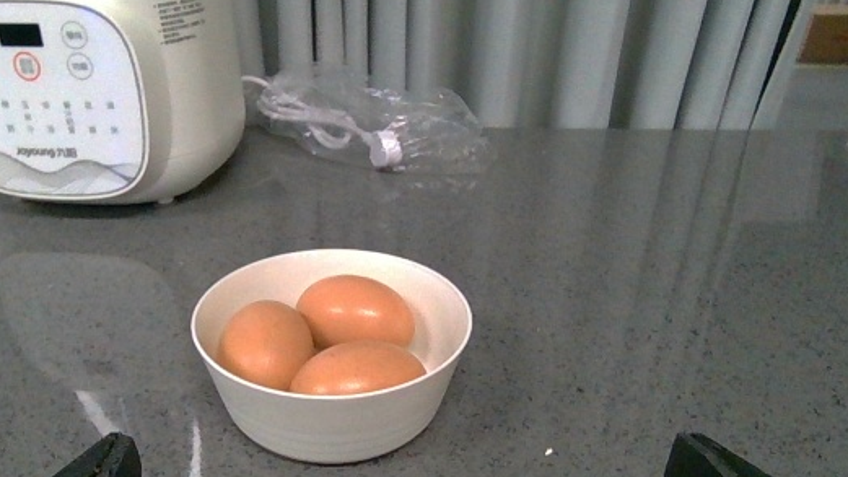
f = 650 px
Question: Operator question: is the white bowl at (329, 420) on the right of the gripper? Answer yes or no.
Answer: No.

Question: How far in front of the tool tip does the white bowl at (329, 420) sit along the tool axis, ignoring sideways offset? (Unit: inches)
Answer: 4.3 inches.

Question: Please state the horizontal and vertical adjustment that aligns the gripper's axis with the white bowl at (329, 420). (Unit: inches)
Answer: 0.5 inches left, 3.4 inches down.

